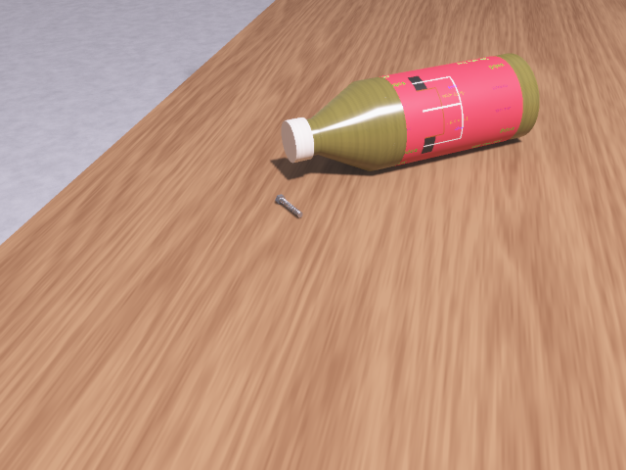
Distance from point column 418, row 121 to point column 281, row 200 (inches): 4 inches
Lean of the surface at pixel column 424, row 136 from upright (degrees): 4°
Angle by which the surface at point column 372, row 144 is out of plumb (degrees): 2°
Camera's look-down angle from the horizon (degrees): 31°
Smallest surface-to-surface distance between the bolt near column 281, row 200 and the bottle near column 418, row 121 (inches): 1 inch
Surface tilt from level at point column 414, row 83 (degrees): 22°
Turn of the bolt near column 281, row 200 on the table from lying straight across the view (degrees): 59°
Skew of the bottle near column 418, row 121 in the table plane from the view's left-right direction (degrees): 23°
